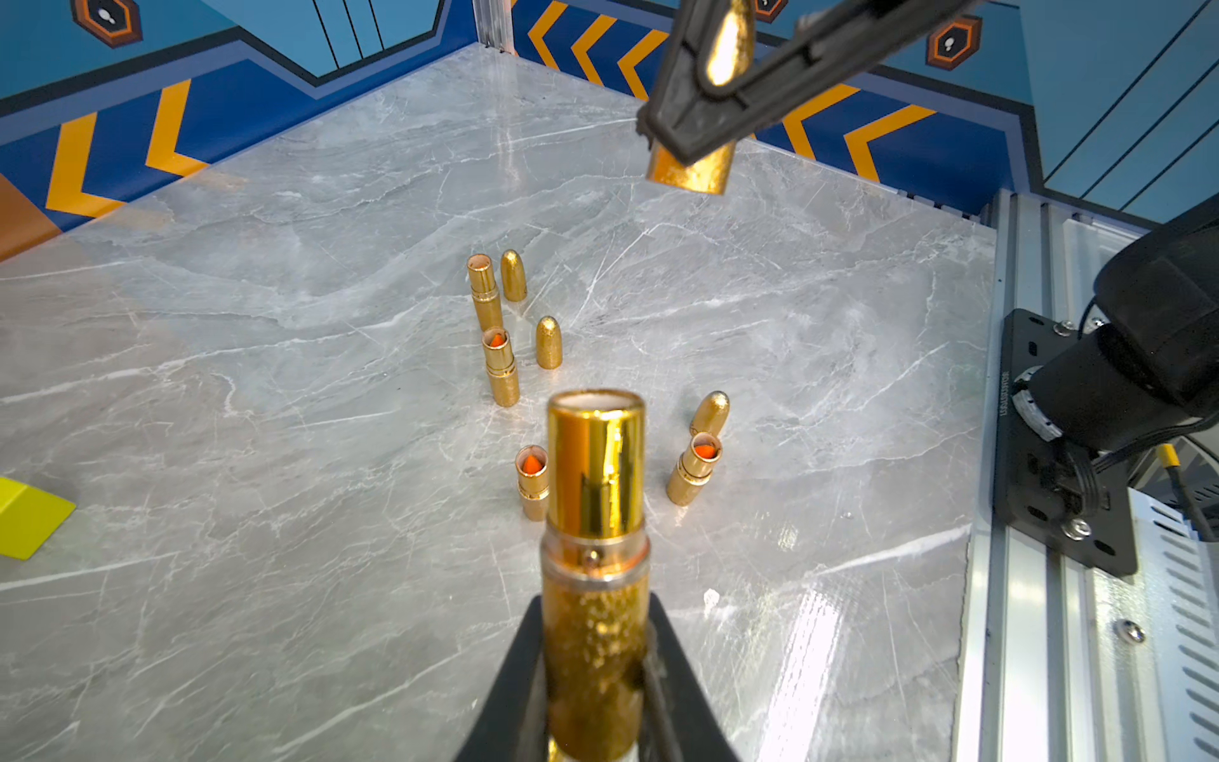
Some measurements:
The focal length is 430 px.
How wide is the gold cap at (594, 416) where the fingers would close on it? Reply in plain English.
To fit around the gold cap at (594, 416), the fingers should spread 1.5 centimetres.
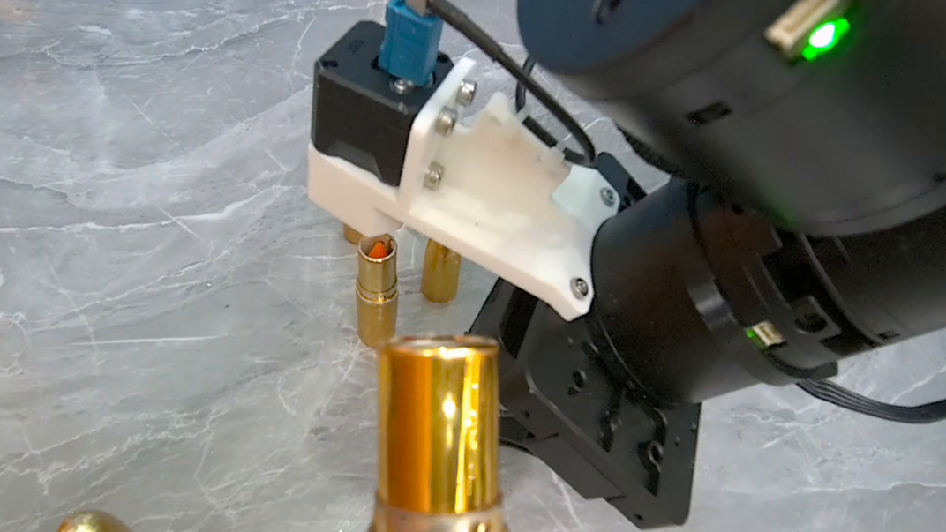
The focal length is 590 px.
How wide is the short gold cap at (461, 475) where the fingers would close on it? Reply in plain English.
To fit around the short gold cap at (461, 475), the fingers should spread 1.5 centimetres.
